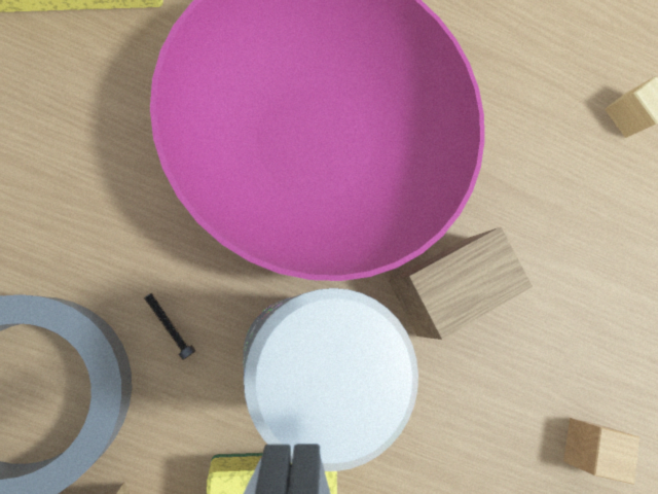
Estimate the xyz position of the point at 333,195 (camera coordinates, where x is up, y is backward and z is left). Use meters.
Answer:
(0.034, -0.301, -0.003)

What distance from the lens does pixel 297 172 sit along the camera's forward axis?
29.9cm

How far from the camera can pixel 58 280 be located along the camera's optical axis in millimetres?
267

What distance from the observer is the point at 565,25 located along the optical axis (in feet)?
1.18

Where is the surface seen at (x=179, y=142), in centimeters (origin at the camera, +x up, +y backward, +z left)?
(5.9, -25.9, 8.4)

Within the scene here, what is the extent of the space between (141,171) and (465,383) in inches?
9.72

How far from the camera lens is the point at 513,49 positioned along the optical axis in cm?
34.7

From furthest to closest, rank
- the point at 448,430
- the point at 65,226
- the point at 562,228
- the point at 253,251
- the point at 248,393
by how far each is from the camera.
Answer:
the point at 562,228, the point at 448,430, the point at 65,226, the point at 253,251, the point at 248,393

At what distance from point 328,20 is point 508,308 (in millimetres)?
226

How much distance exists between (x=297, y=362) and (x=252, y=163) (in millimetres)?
163

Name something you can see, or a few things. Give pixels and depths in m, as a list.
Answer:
- can (330, 376): 0.168 m
- bolt (170, 327): 0.269 m
- block (461, 284): 0.270 m
- bowl (318, 130): 0.305 m

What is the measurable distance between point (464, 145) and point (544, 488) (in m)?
0.23

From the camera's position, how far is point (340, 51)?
30.7 centimetres

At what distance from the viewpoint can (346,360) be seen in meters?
0.17

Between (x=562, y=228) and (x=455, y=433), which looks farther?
(x=562, y=228)

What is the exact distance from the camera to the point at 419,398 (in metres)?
0.30

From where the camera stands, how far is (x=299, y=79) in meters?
0.31
